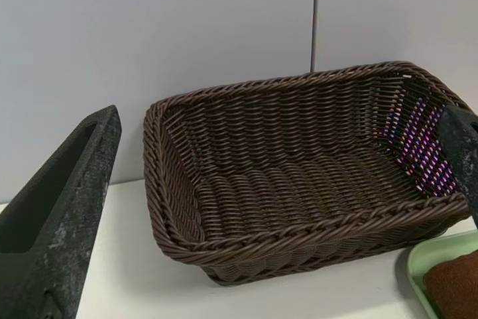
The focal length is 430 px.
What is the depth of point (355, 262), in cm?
39.3
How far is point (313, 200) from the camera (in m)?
0.45
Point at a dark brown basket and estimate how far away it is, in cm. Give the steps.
Location: (299, 182)
Edge pixels: (294, 77), (324, 265)
Size in the image = √((324 - 294)² + (265 - 77)²) = 190 px
True size ≈ 18.8 cm
Depth = focal length × true size / size in the image = 430 × 18.8 / 190 = 42.5 cm
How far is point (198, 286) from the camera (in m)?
0.39
